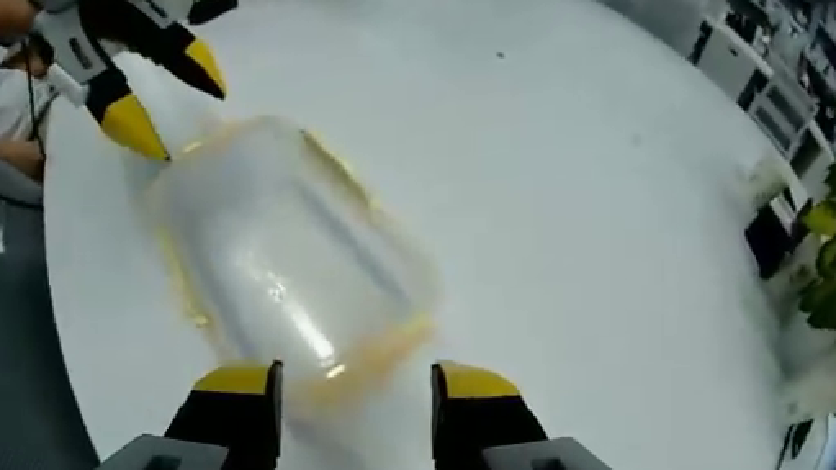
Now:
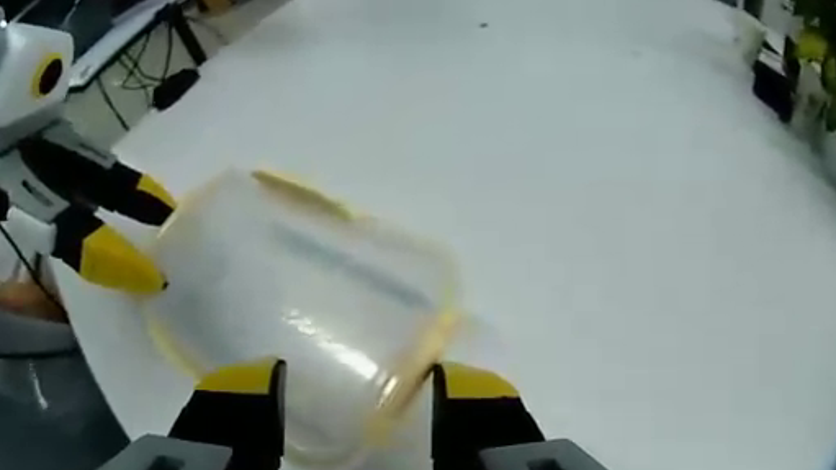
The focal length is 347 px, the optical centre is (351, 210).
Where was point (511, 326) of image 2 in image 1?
[353, 327]
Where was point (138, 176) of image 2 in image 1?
moved
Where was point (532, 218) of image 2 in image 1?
[426, 248]
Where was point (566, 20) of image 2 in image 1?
[590, 84]
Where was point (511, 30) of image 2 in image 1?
[527, 71]
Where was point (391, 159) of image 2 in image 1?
[341, 146]
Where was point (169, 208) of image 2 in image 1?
moved
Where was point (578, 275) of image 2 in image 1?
[437, 316]
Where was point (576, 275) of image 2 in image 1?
[435, 315]
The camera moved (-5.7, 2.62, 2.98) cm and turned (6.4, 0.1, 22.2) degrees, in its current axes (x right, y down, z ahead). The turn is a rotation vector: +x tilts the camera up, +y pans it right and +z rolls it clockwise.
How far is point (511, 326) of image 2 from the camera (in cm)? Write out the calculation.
Same point in image 1: (353, 327)
Lens distortion: too large to triangulate
Depth ~ 17.5 cm
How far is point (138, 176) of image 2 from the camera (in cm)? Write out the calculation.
Same point in image 1: it moved, so can't triangulate
Depth ~ 19.7 cm
